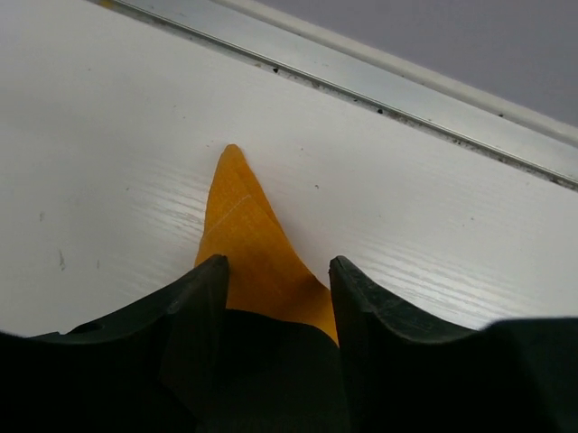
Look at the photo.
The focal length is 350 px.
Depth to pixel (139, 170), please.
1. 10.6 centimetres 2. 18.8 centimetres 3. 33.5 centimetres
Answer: 2
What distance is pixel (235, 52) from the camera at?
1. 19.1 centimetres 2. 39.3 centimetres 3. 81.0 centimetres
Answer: 1
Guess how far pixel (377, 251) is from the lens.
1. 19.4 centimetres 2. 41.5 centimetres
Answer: 1
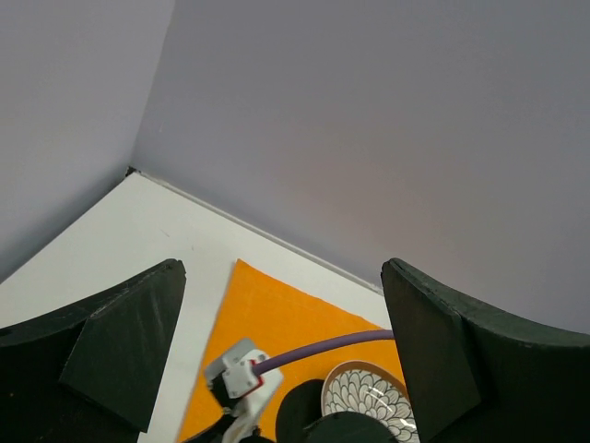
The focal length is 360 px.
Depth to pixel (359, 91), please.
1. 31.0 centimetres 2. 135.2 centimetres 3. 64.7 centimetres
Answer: 3
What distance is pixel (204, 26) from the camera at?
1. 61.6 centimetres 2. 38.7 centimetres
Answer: 1
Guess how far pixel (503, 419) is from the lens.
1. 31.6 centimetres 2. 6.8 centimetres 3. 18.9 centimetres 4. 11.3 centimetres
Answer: 2
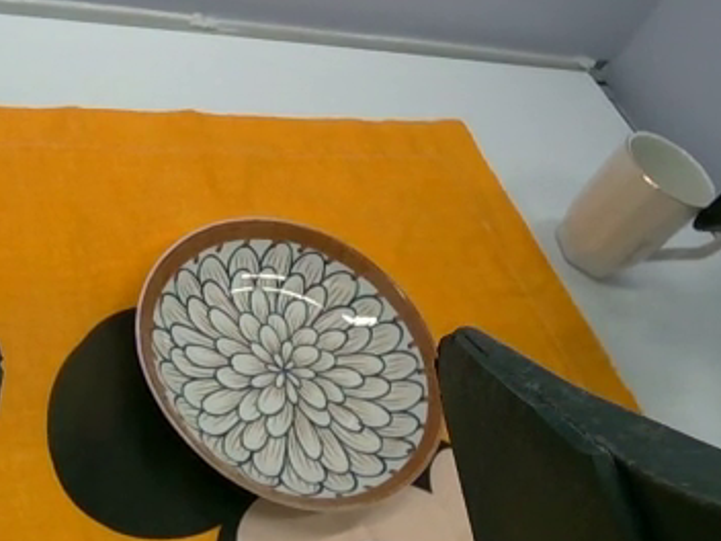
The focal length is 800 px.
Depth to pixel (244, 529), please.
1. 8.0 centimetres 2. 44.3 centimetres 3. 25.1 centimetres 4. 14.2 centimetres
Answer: 2
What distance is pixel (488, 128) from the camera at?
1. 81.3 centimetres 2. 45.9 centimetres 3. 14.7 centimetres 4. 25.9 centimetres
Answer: 1
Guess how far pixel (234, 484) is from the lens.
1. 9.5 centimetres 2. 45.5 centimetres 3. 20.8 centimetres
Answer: 2
